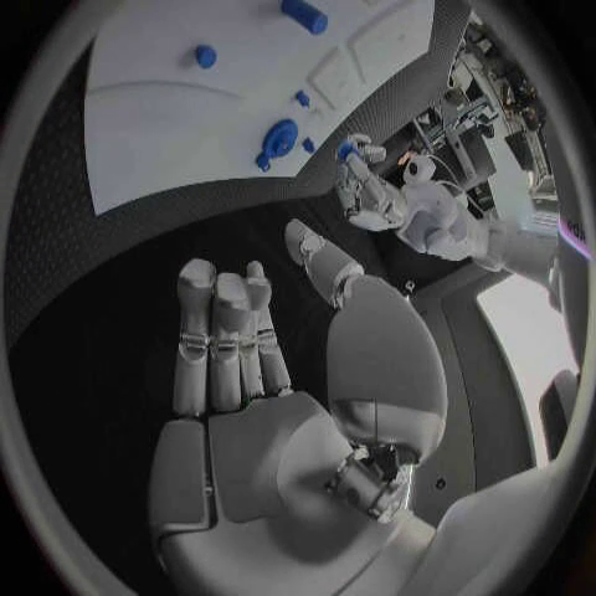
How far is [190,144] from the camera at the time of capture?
13.2 centimetres

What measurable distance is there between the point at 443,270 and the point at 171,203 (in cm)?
348.9

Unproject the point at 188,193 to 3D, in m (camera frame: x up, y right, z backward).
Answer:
(0.122, -0.152, -0.197)

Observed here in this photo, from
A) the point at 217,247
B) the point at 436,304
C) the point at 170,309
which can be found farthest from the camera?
the point at 436,304

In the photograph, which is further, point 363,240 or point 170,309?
point 363,240

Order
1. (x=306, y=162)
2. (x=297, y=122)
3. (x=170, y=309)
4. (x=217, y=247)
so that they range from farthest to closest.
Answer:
(x=217, y=247), (x=170, y=309), (x=306, y=162), (x=297, y=122)

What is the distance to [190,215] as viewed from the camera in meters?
0.246

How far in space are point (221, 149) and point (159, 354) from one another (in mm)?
498

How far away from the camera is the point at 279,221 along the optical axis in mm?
1093

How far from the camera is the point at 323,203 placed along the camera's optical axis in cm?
169.7

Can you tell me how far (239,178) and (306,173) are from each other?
0.789 ft

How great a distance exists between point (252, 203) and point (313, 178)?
0.234 m

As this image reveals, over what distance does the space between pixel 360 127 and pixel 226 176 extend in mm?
364

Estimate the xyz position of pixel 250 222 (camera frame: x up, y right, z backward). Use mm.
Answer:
(347, -245, -903)

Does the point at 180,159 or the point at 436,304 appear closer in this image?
the point at 180,159

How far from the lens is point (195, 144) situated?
0.137m

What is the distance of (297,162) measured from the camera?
32.6 centimetres

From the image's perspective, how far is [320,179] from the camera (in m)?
0.539

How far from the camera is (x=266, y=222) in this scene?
0.998m

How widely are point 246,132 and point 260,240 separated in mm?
764

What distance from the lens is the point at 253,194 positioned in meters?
0.345

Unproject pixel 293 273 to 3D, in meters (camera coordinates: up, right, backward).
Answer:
(0.123, 0.003, -1.022)

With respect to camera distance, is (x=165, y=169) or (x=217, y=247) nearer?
(x=165, y=169)
